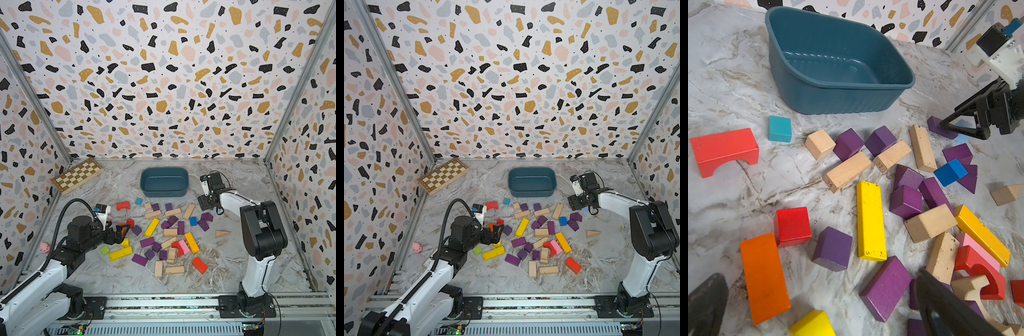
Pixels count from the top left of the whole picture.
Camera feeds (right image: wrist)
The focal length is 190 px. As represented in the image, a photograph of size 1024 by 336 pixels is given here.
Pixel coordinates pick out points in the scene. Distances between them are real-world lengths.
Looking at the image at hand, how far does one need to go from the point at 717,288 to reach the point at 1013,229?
453 mm

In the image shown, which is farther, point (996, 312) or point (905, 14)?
point (905, 14)

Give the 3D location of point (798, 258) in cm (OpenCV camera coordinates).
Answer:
(-5.8, 8.7, 18.3)

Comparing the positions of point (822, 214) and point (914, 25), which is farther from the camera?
point (914, 25)

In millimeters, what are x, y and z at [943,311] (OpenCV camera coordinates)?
(33, 53, 80)

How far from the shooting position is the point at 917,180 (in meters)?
0.293

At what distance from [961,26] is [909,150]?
2.005 ft

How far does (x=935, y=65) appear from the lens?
62.9 centimetres

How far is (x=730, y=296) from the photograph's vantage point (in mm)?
142

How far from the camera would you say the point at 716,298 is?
0.235ft

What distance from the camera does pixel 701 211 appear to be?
15.4 centimetres

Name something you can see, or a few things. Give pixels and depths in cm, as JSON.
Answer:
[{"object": "orange bar", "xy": [763, 276], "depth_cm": 13.9}, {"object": "teal storage bin", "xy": [832, 98], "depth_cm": 26.3}, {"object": "yellow bar", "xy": [871, 219], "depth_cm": 22.8}]

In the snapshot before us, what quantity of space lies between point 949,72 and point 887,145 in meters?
0.490

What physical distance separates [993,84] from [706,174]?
433 millimetres

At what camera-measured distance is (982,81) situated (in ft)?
2.304

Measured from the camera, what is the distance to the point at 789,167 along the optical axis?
0.222 m

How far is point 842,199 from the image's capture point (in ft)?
0.783

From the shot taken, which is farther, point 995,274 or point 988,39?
point 988,39
